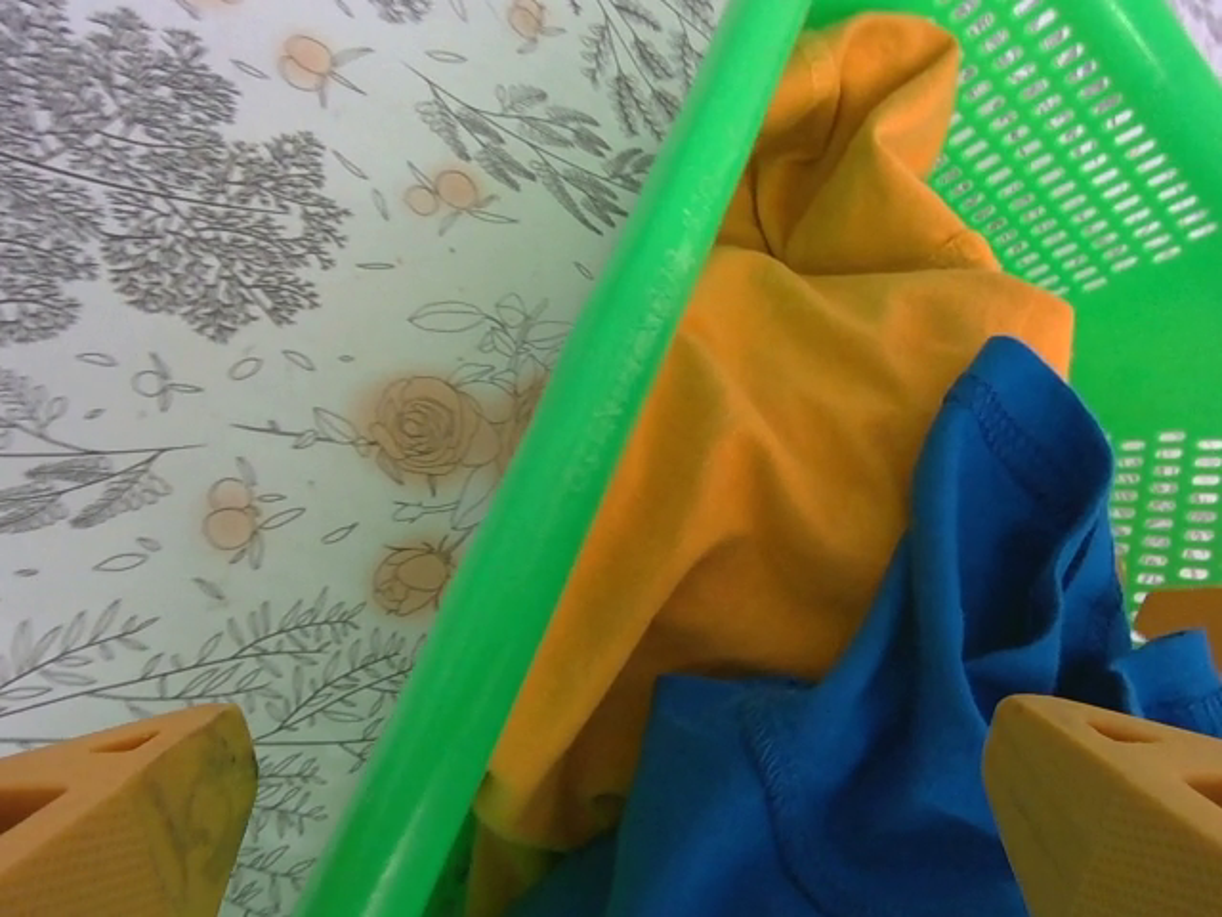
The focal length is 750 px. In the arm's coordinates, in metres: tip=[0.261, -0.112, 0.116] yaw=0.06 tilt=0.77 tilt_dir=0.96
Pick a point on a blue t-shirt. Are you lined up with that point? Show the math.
Blue t-shirt: at (787, 797)
Spot straight below the gripper: (394, 651)
Offset right in the picture ~ 0.045 m
Offset up in the picture ~ -0.019 m
Picture right, in the arm's axes = (cos(yaw), sin(yaw)) = (cos(0.06), sin(0.06)) = (0.998, 0.060)
Picture up, in the arm's axes = (-sin(yaw), cos(yaw)) = (-0.060, 0.998)
Move = offset right * picture right + offset up * picture up = 0.045 * (0.998, 0.060) + (-0.019) * (-0.060, 0.998) = (0.046, -0.016) m
New position = tip + move = (0.261, -0.112) + (0.046, -0.016) = (0.307, -0.128) m
Distance to move = sqrt(0.046**2 + (-0.016)**2) = 0.049 m
Lined up (within 0.02 m)? 0.049 >= 0.02, so no
